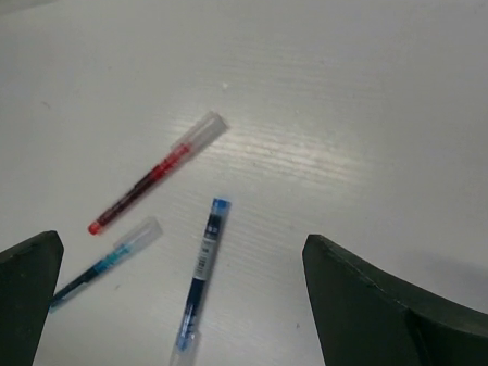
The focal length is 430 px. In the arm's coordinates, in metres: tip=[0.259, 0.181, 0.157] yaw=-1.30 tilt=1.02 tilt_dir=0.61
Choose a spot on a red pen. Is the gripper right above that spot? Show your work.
Red pen: at (212, 126)
Spot straight below the gripper: (297, 231)
Offset right in the image: about -0.060 m
Offset up in the image: about 0.073 m
Image right, in the arm's axes = (cos(yaw), sin(yaw)) = (cos(-1.30), sin(-1.30)) = (0.267, -0.964)
Image up, in the arm's axes = (-sin(yaw), cos(yaw)) = (0.964, 0.267)
Move = offset right * image right + offset up * image up = -0.060 * (0.267, -0.964) + 0.073 * (0.964, 0.267) = (0.054, 0.077) m
Goal = tip + move = (0.259, 0.181) + (0.054, 0.077) = (0.313, 0.258) m
Distance to move = sqrt(0.054^2 + 0.077^2) = 0.094 m
Lined up (within 0.02 m)? 0.094 >= 0.02, so no
